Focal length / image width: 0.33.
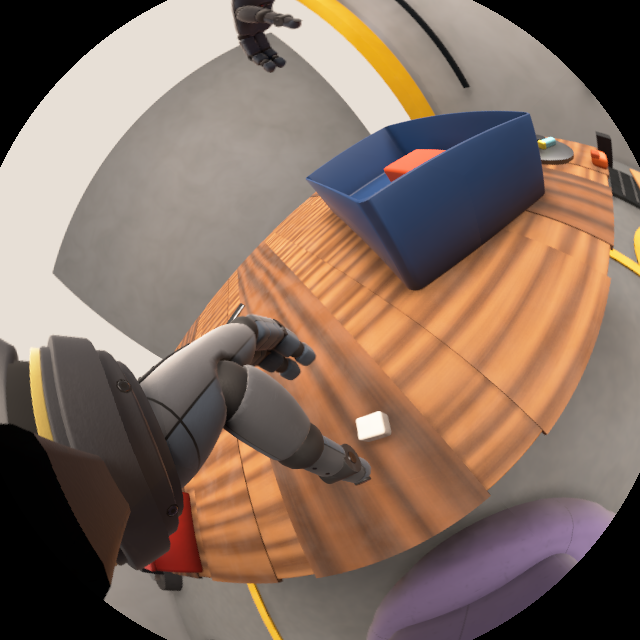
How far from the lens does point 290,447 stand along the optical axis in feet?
0.227

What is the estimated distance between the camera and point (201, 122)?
144.3 centimetres

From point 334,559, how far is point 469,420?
17.9 centimetres

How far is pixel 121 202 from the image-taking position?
4.900 ft

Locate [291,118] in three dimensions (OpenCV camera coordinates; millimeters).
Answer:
(-354, -2505, 1799)

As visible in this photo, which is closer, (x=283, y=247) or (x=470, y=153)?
(x=470, y=153)

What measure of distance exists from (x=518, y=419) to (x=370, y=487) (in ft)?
0.447

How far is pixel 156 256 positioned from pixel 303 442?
2.944 m

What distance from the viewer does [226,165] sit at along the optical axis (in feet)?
6.139

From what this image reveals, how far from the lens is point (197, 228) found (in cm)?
211.3

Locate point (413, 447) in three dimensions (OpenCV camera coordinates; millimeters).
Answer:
(78, 107, 145)

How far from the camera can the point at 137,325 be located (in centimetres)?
227.9

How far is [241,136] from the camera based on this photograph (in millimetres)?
1738

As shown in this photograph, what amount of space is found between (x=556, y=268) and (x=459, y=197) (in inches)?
5.24

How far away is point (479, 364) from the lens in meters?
0.146

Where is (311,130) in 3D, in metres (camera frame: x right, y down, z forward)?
(-0.108, -2.414, 1.966)

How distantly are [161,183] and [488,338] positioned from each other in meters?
2.976

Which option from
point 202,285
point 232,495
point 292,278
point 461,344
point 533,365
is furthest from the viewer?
point 202,285

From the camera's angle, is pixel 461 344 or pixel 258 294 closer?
pixel 461 344

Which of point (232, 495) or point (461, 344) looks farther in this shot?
point (232, 495)

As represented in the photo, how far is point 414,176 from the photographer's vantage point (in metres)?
0.144

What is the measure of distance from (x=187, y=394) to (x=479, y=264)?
0.275 meters

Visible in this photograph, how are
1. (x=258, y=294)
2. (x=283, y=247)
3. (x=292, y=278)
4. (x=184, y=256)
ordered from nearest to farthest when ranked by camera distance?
(x=292, y=278) → (x=258, y=294) → (x=283, y=247) → (x=184, y=256)
